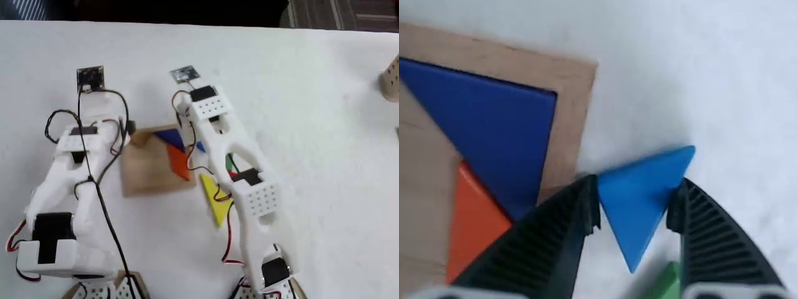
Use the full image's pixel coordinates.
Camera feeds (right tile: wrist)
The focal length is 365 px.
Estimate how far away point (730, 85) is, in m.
0.105
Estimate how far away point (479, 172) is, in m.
0.108
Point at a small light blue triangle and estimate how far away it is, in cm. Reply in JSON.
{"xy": [640, 193], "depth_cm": 11.2}
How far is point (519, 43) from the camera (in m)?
0.103
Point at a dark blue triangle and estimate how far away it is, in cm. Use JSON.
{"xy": [486, 120], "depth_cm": 10.1}
